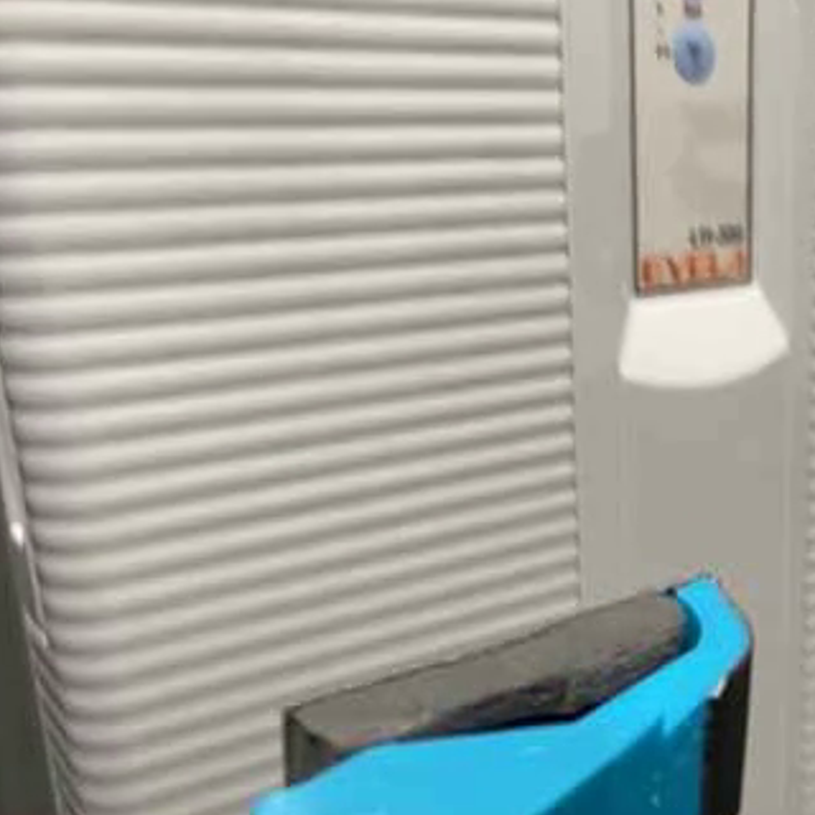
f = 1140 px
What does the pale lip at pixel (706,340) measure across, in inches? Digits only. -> 0.9
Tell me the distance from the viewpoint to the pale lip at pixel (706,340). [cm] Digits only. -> 28.0
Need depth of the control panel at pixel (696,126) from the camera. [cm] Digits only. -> 26.6
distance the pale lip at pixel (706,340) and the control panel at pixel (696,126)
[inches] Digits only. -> 2.0
